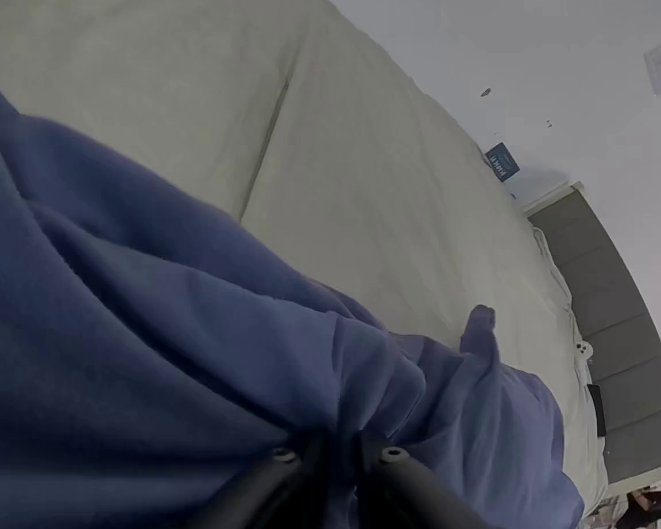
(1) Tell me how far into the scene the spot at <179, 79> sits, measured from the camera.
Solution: 14.5 cm
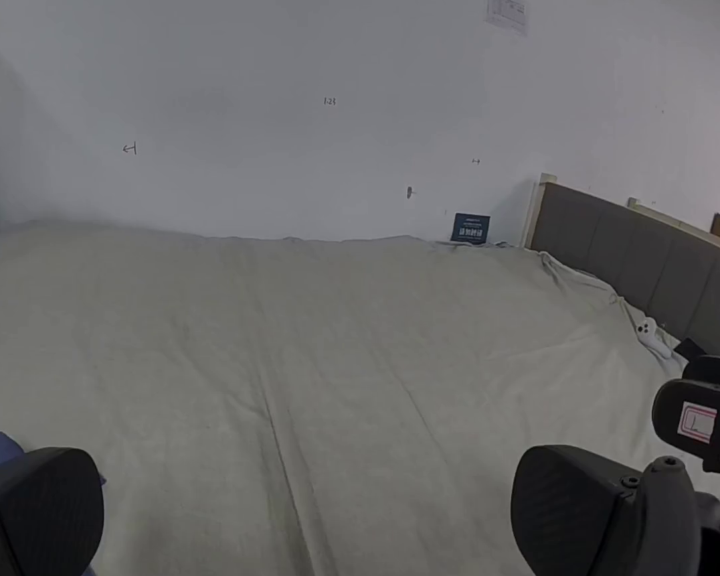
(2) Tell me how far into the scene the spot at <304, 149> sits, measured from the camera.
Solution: 119.7 cm
